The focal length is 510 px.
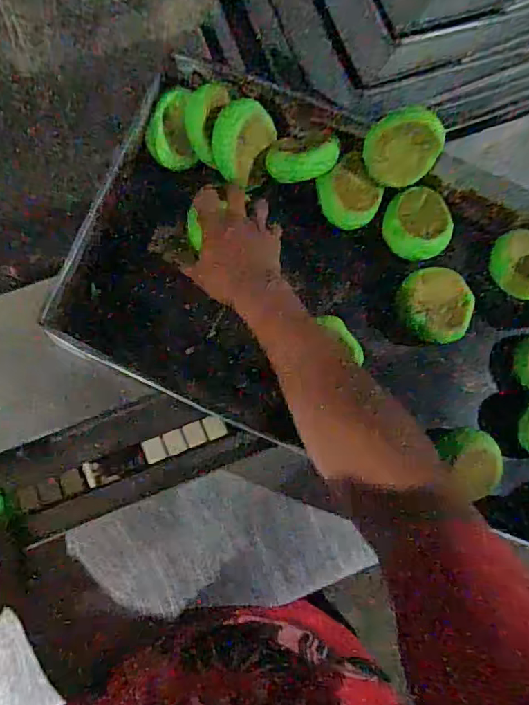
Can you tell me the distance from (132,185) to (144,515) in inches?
14.83

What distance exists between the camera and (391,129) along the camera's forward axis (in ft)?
2.030

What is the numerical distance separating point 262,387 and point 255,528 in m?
0.159

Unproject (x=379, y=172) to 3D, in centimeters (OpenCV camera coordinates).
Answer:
(13.0, -20.3, 63.3)

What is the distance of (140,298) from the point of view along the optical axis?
590 mm

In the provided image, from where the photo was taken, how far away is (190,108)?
23.51 inches

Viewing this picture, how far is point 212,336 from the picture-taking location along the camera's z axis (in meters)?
0.594

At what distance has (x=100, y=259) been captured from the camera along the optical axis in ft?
1.912

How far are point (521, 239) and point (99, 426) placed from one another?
21.54 inches

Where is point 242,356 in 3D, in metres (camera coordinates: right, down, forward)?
(-0.027, 0.006, 0.591)

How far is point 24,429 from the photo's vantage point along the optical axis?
558 millimetres

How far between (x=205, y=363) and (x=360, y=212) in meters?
0.260

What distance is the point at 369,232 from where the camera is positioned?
2.126ft

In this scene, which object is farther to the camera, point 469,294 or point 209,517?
point 469,294

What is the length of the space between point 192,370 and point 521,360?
14.89 inches

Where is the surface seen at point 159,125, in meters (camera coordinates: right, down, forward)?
(-0.120, -0.252, 0.604)

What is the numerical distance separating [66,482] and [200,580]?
0.188 m

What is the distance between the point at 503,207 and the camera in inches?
25.98

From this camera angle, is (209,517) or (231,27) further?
(231,27)

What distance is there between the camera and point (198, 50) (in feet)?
2.123

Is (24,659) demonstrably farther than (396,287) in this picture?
No
